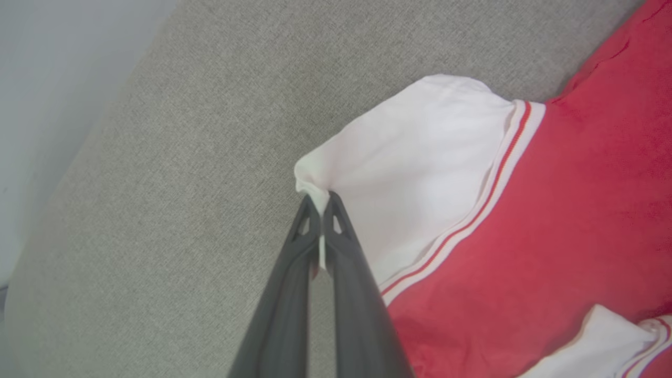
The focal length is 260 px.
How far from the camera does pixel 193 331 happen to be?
0.679 feet

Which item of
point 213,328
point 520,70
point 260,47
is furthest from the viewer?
point 213,328

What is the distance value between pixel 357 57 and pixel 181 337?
0.862 ft

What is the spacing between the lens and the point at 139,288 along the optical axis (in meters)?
0.214

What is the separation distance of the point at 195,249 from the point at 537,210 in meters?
0.246

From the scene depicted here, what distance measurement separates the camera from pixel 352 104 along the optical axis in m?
0.174

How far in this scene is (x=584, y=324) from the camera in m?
0.165

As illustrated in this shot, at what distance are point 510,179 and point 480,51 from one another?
0.083 metres

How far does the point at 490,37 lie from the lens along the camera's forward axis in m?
0.159

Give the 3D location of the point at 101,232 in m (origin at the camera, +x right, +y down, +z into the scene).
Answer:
(-0.211, 0.047, 0.219)

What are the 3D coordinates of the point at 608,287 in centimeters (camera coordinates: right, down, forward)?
(18.3, 7.3, 16.3)

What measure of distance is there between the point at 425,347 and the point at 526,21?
0.720 ft

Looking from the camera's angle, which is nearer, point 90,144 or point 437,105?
point 437,105

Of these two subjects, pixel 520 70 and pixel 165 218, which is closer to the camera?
pixel 520 70

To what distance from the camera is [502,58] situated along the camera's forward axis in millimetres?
159

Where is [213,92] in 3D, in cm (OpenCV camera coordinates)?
(-9.3, -6.7, 19.1)

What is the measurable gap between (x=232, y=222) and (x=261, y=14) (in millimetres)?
155

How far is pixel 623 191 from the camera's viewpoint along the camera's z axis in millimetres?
155

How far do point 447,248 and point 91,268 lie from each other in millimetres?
307

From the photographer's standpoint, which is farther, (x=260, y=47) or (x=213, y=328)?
(x=213, y=328)

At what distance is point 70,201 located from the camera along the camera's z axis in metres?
0.227

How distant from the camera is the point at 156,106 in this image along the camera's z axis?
202 mm

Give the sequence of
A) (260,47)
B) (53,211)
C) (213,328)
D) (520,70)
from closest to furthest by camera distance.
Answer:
(520,70) < (260,47) < (213,328) < (53,211)
